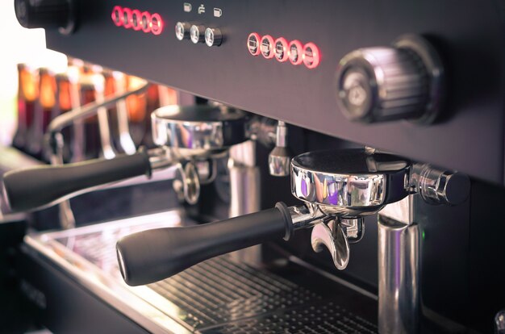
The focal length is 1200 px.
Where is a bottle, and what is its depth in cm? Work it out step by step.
Position in the image: (42, 114)
Endpoints: (35, 157), (48, 69)
Size in the image = sqrt((48 - 35)**2 + (157 - 69)**2) = 89 px
Real size ~ 13.0 cm
Depth = focal length * real size / size in the image = 1200 * 13.0 / 89 = 175.3 cm
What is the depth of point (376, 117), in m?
0.650
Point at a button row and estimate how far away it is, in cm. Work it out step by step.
Position in the image: (284, 50)
Endpoints: (247, 42), (319, 58)
Size in the image = sqrt((319 - 247)**2 + (58 - 42)**2) = 74 px
Real size ~ 4.7 cm
Depth = focal length * real size / size in the image = 1200 * 4.7 / 74 = 76.2 cm
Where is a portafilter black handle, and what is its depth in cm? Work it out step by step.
Position in the image: (195, 244)
Endpoints: (119, 264), (290, 219)
Size in the image = sqrt((290 - 119)**2 + (264 - 219)**2) = 177 px
Real size ~ 12.1 cm
Depth = focal length * real size / size in the image = 1200 * 12.1 / 177 = 82.0 cm
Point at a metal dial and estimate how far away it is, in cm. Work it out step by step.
Position in the image: (391, 82)
Endpoints: (337, 90), (442, 74)
Size in the image = sqrt((442 - 337)**2 + (90 - 74)**2) = 106 px
Real size ~ 5.8 cm
Depth = focal length * real size / size in the image = 1200 * 5.8 / 106 = 65.7 cm
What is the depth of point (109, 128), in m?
1.710
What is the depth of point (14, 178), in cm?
101.9
